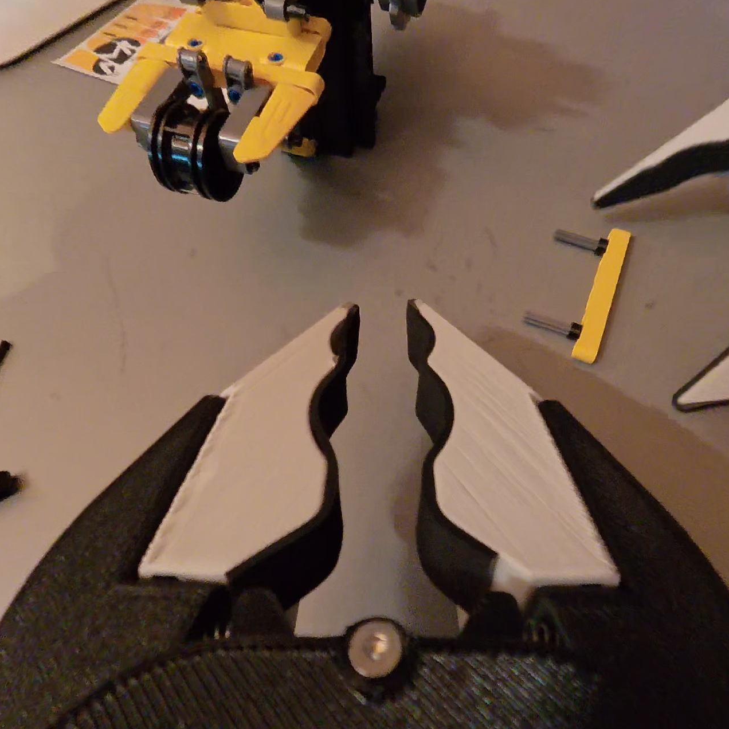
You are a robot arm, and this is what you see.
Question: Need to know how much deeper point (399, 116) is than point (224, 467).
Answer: Approx. 17.7cm

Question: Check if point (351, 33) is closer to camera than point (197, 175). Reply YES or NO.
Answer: NO

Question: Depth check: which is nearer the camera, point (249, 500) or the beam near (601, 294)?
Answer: Point (249, 500)

